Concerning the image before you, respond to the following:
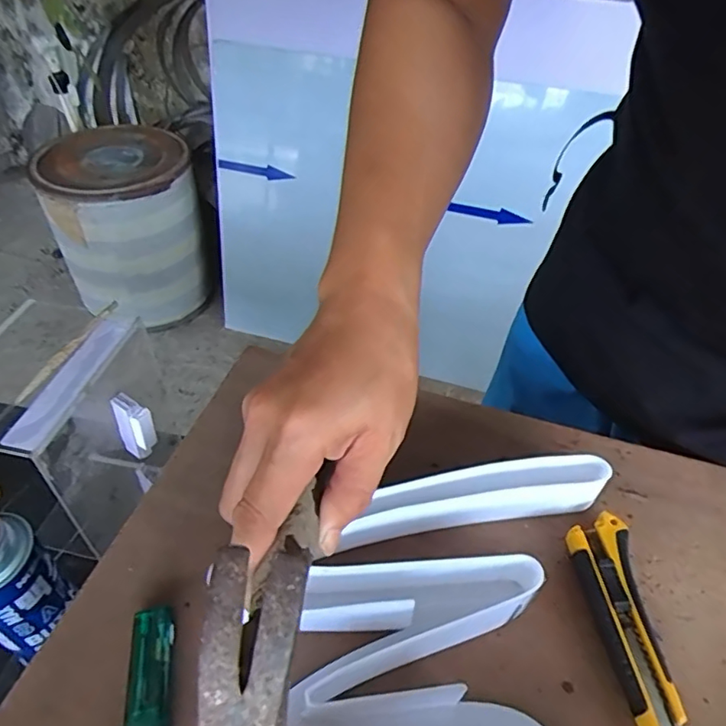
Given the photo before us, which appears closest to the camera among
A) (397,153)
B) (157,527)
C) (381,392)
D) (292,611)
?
(292,611)

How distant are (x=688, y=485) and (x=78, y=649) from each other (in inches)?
17.54

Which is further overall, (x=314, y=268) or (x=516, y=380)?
(x=314, y=268)

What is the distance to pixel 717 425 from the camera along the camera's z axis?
42.1 centimetres

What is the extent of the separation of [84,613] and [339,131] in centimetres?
155.2

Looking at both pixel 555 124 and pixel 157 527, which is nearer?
pixel 157 527

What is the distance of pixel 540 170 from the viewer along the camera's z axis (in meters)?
1.187

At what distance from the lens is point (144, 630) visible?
0.336m

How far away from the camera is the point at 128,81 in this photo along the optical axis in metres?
1.842

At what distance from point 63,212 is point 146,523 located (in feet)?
3.978

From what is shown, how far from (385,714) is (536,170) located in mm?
1121

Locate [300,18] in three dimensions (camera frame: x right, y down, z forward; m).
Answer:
(-0.157, -0.867, 1.394)

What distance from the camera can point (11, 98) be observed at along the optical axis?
6.524 ft

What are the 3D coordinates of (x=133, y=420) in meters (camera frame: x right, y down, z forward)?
(-0.194, 0.049, 0.468)

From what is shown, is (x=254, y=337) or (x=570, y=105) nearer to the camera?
(x=570, y=105)

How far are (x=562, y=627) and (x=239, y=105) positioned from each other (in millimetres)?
1400

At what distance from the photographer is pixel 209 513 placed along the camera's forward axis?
0.398m

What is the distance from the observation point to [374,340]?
281 mm

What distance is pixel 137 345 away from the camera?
0.502 meters

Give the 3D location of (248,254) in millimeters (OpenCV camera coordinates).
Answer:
(-317, -300, 1538)

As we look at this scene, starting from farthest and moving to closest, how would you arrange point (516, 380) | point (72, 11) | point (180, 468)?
point (72, 11) > point (516, 380) > point (180, 468)

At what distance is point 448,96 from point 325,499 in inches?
9.99

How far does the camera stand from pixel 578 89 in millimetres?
1110
